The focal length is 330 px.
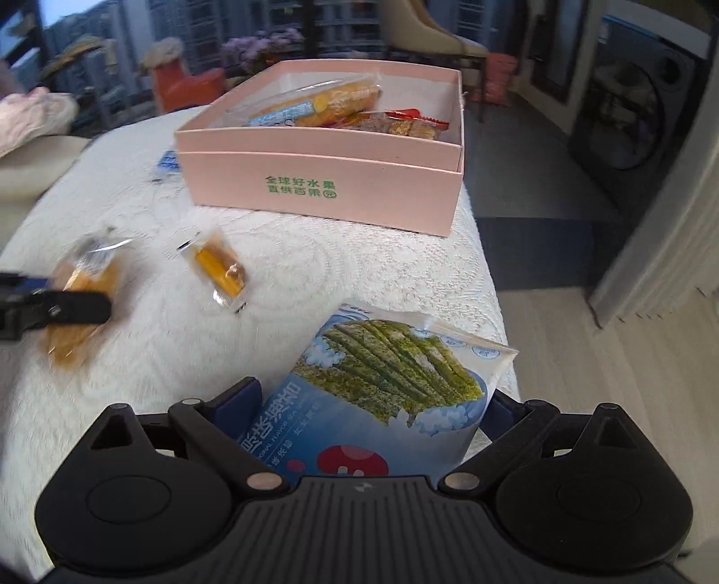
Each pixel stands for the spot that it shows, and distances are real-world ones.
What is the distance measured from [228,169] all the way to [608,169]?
157.0 centimetres

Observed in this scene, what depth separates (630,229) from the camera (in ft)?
3.350

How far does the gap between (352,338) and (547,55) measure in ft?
7.156

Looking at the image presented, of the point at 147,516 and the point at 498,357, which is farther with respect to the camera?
the point at 498,357

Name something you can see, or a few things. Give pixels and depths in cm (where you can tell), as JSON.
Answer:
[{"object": "small orange-filled packet", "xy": [220, 270], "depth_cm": 17.1}, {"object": "wrapped round pastry", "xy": [69, 344]}, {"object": "blue seaweed-snack bag", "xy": [386, 387], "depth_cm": 11.5}, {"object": "pink box", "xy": [323, 184], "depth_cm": 19.5}]

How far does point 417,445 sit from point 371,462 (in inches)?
0.62

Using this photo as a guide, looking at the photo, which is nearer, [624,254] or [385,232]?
[385,232]

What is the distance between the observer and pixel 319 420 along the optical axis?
0.111 metres

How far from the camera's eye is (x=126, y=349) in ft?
0.529

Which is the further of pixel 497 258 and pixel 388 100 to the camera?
pixel 497 258

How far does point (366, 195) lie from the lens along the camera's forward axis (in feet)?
0.638

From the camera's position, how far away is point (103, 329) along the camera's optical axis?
0.552 feet

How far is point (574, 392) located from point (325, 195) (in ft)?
2.436

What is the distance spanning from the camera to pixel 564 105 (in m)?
1.351

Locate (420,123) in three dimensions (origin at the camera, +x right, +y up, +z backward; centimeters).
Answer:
(4.5, 14.4, -23.6)

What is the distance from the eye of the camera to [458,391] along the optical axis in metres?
0.108

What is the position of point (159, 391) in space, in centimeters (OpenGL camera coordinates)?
(-10.7, -4.5, -14.8)

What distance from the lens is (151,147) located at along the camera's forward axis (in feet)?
1.040
